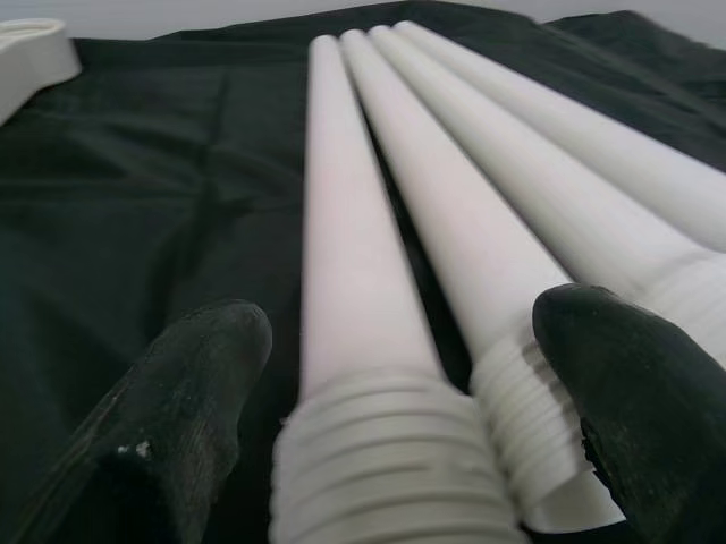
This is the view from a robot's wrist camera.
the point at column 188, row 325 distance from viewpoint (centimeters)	7.8
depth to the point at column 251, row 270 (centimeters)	19.8
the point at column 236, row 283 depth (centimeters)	19.1
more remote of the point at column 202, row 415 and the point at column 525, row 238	point at column 525, row 238
